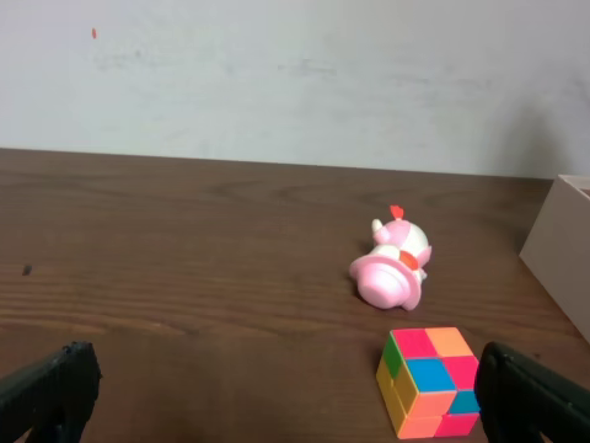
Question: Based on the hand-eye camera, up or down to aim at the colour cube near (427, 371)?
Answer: down

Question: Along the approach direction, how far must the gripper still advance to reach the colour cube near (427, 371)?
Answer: 10.9 cm

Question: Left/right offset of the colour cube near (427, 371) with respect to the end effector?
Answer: right 9.1 cm

